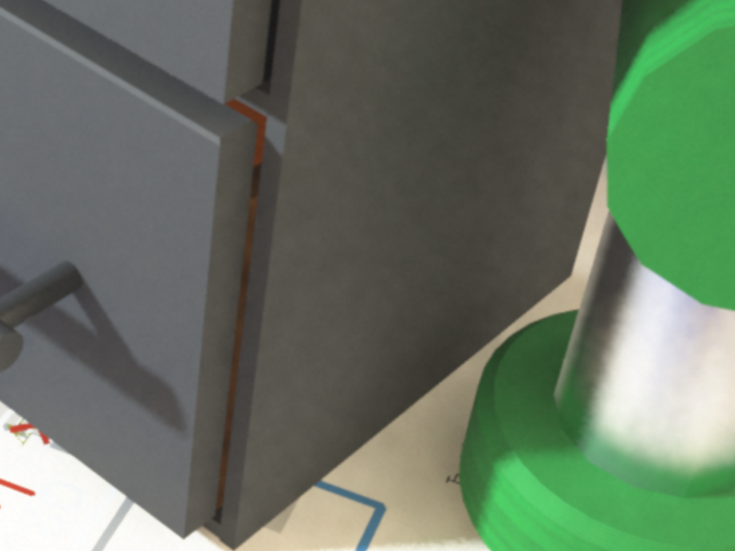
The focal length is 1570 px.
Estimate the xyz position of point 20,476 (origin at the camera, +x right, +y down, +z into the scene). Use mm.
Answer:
(-94, 55, 422)

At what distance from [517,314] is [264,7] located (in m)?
0.208

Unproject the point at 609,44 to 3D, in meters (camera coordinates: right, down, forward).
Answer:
(0.069, -0.065, 0.449)

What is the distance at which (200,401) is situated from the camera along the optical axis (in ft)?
1.225

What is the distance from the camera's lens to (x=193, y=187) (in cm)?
33.6

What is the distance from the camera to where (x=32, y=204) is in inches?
14.89

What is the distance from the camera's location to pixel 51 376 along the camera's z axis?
16.09 inches

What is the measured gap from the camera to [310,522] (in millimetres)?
424

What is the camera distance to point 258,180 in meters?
0.356

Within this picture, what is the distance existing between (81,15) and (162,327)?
77 millimetres

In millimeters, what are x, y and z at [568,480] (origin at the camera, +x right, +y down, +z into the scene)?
(51, 52, 401)

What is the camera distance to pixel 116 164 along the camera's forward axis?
0.350 meters

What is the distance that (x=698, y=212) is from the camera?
1.093ft

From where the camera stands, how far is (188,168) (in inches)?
13.16
